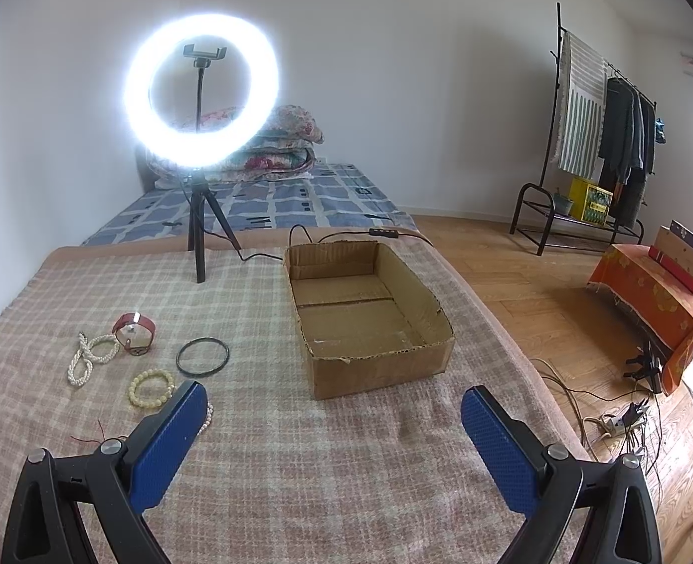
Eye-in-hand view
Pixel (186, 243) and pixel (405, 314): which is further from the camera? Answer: pixel (186, 243)
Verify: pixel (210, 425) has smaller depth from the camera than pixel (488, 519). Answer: No
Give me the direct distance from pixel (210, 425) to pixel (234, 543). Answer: Around 12.9 centimetres, point to point.
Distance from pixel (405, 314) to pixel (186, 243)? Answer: Approximately 50.7 centimetres.
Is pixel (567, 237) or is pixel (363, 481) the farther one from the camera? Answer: Pixel (567, 237), I'd say.
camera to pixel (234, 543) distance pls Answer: Roughly 17.1 centimetres from the viewpoint.
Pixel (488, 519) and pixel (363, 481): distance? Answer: Around 12.9 centimetres.
